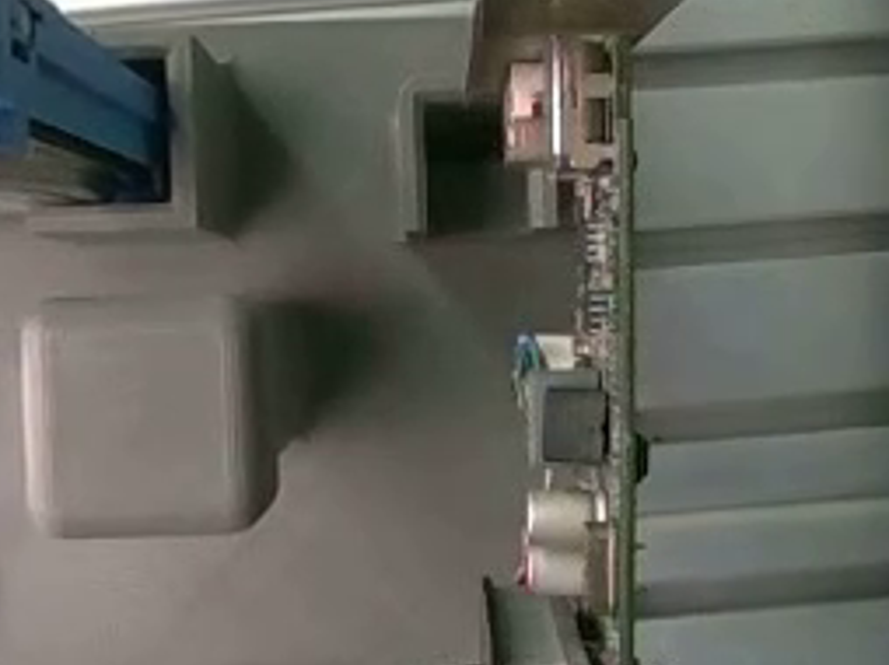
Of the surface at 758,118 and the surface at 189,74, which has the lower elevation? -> surface at 758,118
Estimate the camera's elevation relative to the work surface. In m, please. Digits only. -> 0.310
